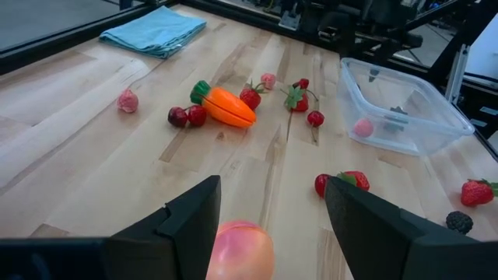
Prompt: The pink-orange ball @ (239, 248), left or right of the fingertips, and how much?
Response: Laterally, the pink-orange ball @ (239, 248) lies away from the gripper tips by 0.019 metres left.

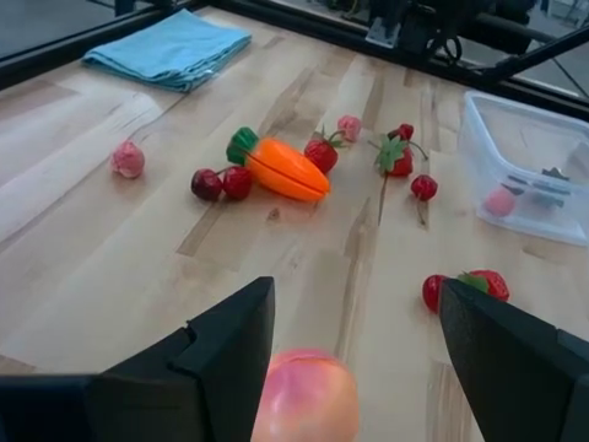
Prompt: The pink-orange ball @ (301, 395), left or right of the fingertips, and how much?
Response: Laterally, the pink-orange ball @ (301, 395) lies away from the gripper tips by 0.020 metres left.

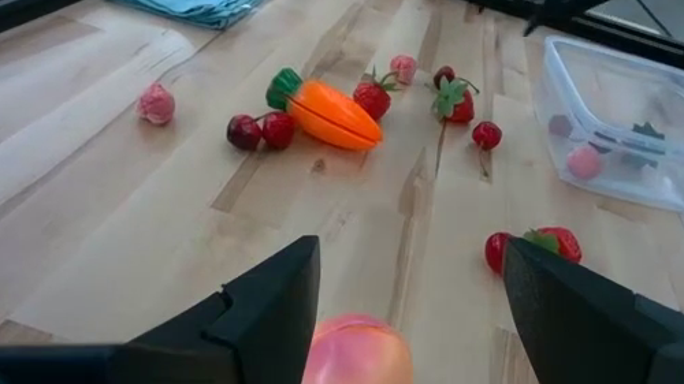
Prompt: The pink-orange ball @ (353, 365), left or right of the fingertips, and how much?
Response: Laterally, the pink-orange ball @ (353, 365) lies away from the gripper tips by 0.019 metres left.

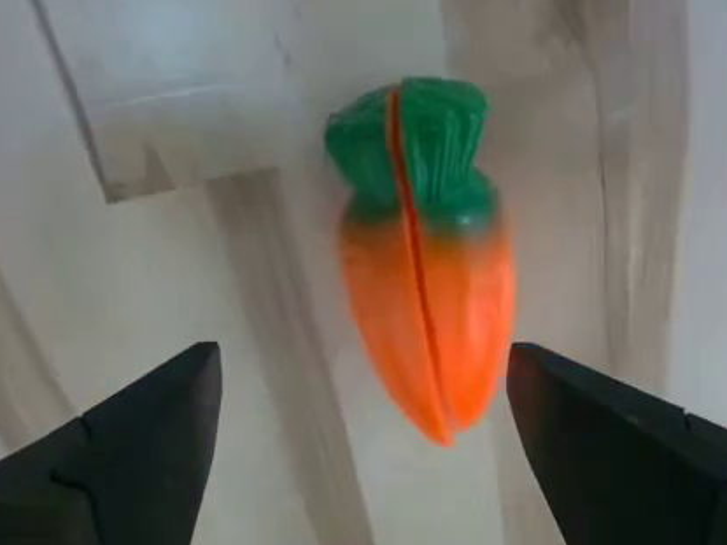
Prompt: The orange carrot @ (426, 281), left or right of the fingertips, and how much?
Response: Laterally, the orange carrot @ (426, 281) lies away from the gripper tips by 0.011 metres right.

